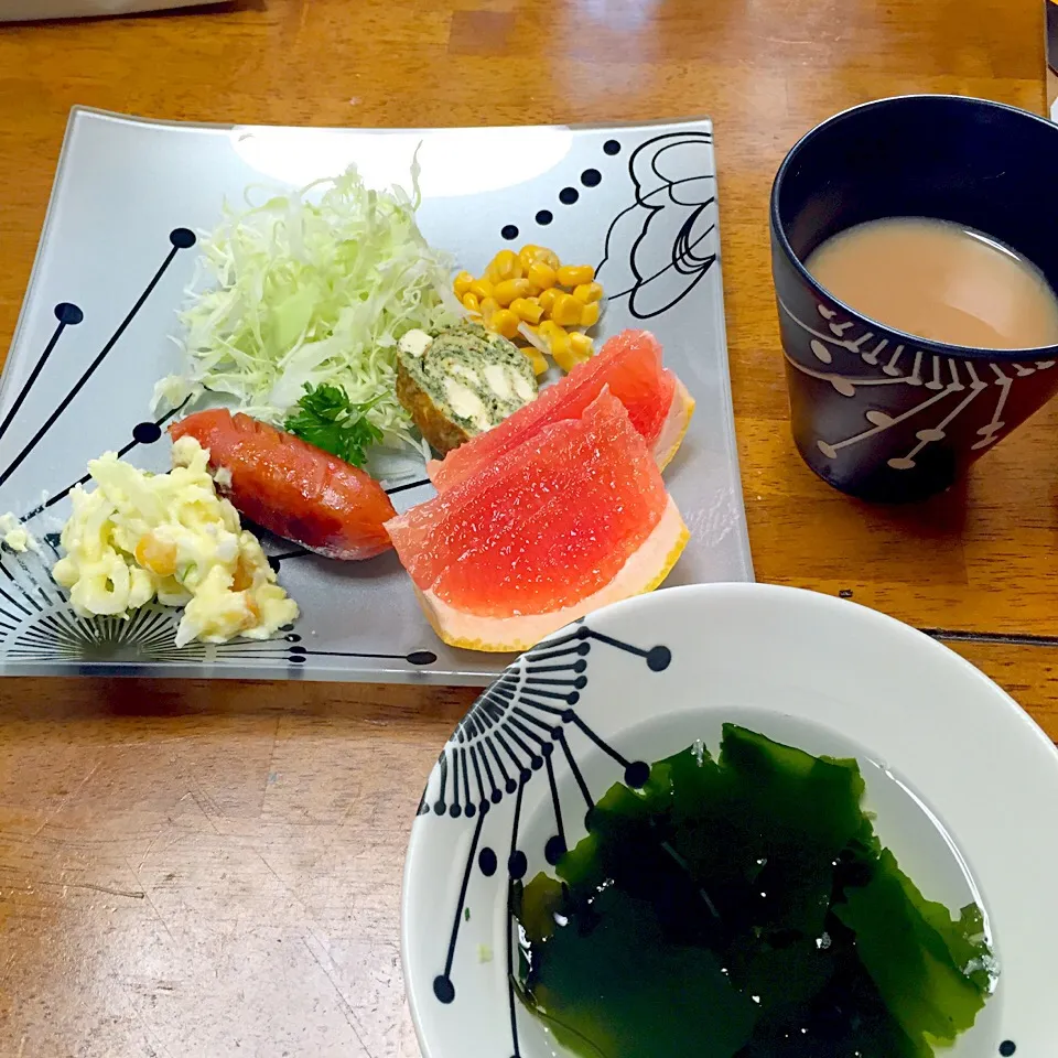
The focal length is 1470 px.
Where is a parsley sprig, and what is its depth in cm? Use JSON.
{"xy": [334, 423], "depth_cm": 50.7}
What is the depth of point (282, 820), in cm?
44.0
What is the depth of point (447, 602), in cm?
45.6
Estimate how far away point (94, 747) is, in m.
0.454
